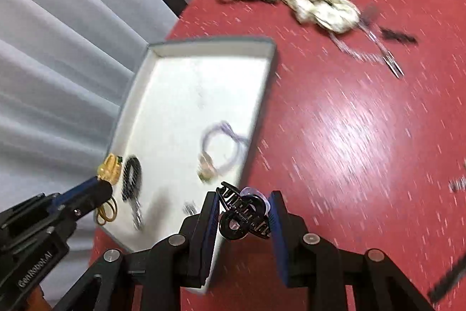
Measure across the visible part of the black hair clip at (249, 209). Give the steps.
Physical size ≈ 2.1 cm
Endpoints: (225, 212), (265, 208)
Size in the image = √((265 − 225)² + (212 − 208)²) = 40 px
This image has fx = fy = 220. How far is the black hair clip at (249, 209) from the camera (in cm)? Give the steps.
Distance = focal length × physical size ÷ size in the image = 220 × 2.1 ÷ 40 = 11.6 cm
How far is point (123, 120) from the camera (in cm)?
29.3
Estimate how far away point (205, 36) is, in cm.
30.6
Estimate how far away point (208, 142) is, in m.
0.254
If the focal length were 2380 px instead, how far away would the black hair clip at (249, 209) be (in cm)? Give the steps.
Distance = focal length × physical size ÷ size in the image = 2380 × 2.1 ÷ 40 = 125.0 cm
